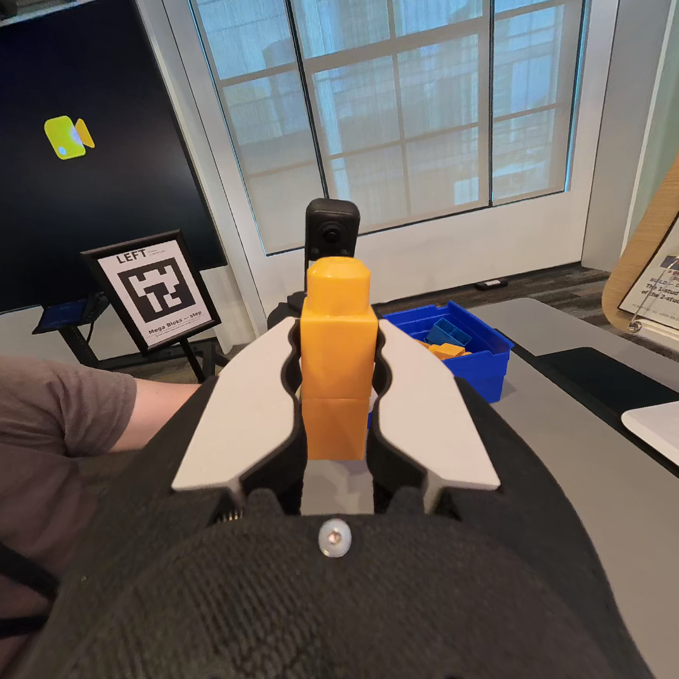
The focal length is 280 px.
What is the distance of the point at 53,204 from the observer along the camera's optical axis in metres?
1.268

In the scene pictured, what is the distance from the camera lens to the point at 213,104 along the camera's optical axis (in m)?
2.318

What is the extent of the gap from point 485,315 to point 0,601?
85.7cm

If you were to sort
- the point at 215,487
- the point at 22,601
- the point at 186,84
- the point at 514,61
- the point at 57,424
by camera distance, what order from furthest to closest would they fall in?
the point at 514,61
the point at 186,84
the point at 57,424
the point at 22,601
the point at 215,487

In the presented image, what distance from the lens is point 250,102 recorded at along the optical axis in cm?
238.9

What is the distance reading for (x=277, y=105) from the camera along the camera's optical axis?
7.906 feet

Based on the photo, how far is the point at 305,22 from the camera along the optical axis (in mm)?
2211

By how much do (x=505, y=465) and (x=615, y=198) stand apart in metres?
3.631

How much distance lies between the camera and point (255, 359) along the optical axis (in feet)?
0.333

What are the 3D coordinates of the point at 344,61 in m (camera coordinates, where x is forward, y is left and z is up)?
(2.319, -0.042, 2.261)

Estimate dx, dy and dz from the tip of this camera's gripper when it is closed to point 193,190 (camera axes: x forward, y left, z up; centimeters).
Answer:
(111.5, 64.6, 65.1)

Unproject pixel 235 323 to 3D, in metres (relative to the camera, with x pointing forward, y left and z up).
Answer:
(2.804, 1.025, 0.155)

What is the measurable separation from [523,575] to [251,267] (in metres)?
3.029

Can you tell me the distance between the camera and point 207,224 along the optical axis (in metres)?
1.317

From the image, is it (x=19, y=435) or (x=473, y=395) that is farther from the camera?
(x=19, y=435)

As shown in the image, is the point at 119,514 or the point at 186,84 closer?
the point at 119,514

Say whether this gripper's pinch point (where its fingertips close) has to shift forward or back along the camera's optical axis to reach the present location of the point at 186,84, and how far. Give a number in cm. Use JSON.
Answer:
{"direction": "forward", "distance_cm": 206.1}

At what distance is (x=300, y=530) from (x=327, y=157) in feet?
9.983

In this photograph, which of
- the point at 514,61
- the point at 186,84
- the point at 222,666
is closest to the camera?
the point at 222,666

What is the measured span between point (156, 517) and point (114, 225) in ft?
5.561

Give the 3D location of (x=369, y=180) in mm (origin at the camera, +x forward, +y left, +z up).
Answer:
(2676, -277, 1493)

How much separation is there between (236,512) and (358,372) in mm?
70

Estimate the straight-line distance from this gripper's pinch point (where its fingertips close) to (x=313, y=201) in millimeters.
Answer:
144

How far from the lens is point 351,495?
1.152ft

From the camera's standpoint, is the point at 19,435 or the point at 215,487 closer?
the point at 215,487

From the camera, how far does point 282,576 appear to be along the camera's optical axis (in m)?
0.045

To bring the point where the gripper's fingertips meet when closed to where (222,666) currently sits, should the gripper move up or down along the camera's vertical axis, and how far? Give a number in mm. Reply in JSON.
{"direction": "down", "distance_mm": 50}
